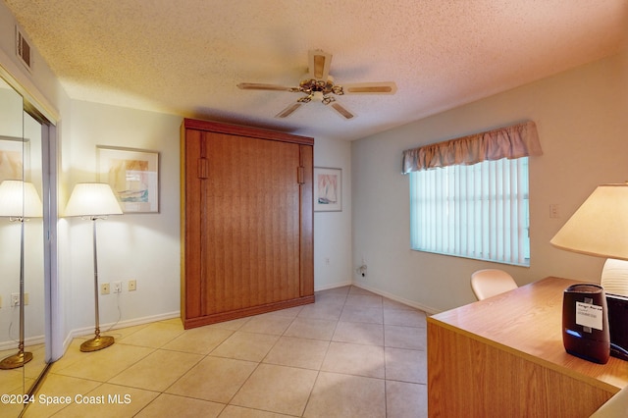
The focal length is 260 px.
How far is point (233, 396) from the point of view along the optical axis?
1.81 meters

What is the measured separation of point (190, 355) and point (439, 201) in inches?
121

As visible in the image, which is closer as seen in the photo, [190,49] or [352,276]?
[190,49]

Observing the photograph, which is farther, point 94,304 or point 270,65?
point 94,304

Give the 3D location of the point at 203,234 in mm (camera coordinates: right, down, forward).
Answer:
(-1226, 278, 2910)

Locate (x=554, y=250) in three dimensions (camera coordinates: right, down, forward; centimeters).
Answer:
(202, 35, 220)

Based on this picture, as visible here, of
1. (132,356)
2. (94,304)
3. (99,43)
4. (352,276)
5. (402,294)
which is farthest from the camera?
(352,276)

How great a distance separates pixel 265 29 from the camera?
5.42 ft

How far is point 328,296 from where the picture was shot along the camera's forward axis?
385 cm

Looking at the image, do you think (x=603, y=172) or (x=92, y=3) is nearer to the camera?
(x=92, y=3)

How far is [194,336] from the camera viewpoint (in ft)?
8.77

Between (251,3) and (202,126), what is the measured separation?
67.9 inches

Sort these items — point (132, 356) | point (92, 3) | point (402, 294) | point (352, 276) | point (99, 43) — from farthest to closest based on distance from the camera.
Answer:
1. point (352, 276)
2. point (402, 294)
3. point (132, 356)
4. point (99, 43)
5. point (92, 3)

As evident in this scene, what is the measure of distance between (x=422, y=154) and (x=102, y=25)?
3.09m

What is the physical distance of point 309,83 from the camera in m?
1.95

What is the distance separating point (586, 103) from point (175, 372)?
3860 millimetres

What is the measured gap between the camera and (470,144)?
2.72 metres

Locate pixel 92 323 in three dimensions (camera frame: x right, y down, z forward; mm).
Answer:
(-2310, 1193, 2734)

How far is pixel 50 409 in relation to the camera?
1.70m

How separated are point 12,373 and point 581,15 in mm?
3978

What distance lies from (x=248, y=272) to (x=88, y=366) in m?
1.57

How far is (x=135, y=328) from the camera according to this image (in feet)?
9.35

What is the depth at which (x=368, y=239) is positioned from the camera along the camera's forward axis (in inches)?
162
